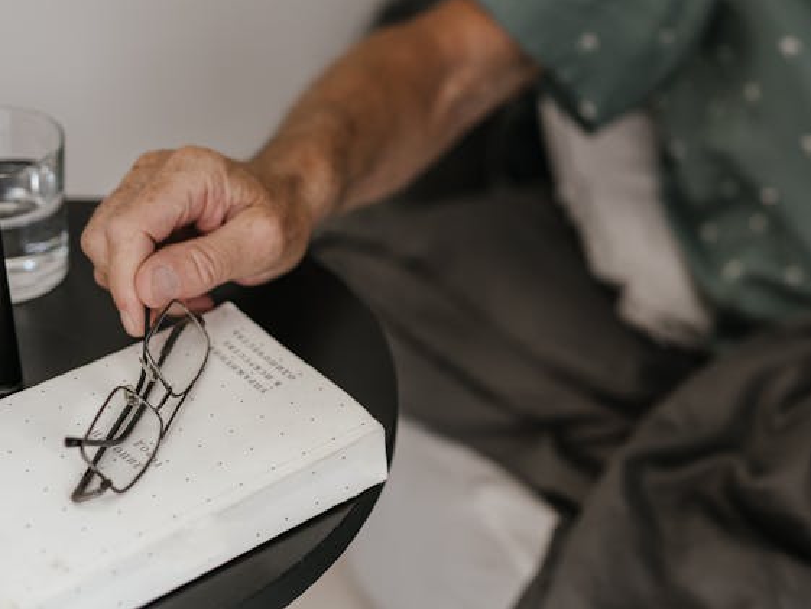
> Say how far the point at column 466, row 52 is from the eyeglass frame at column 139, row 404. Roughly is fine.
Roughly 0.5 m.
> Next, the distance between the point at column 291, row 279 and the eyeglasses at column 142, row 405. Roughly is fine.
approx 0.2 m
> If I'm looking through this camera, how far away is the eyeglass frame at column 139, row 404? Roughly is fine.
That's 1.2 m.
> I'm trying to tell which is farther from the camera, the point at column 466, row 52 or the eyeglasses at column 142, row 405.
The point at column 466, row 52, by depth.
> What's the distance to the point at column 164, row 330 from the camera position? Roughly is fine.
I'd say 1.2 m.
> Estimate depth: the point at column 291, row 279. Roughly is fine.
1.3 m, roughly.
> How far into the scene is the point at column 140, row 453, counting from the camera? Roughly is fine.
1.1 m.
